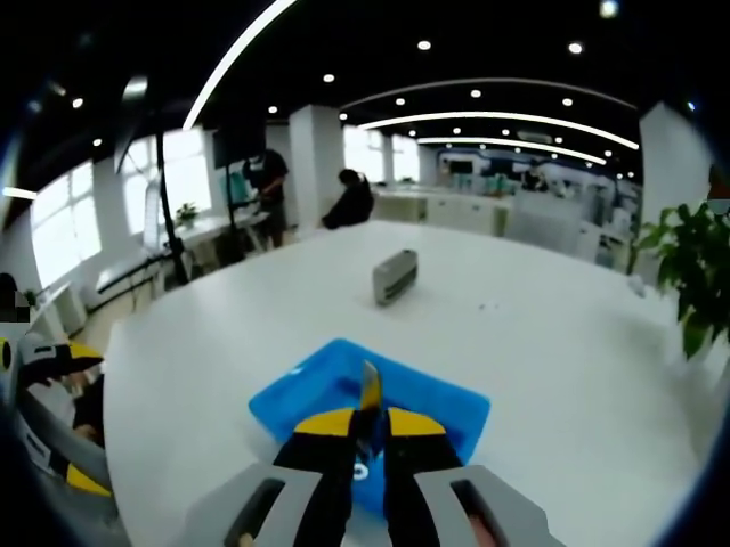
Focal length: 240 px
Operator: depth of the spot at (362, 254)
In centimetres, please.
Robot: 67.6
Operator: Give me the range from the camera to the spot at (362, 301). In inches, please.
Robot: 17.1
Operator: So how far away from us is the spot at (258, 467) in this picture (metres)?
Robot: 0.050
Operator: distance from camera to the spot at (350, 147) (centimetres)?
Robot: 454.4
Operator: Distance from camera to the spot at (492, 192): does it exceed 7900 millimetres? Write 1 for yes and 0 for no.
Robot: 0
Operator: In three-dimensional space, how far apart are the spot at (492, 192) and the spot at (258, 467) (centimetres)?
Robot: 511.1
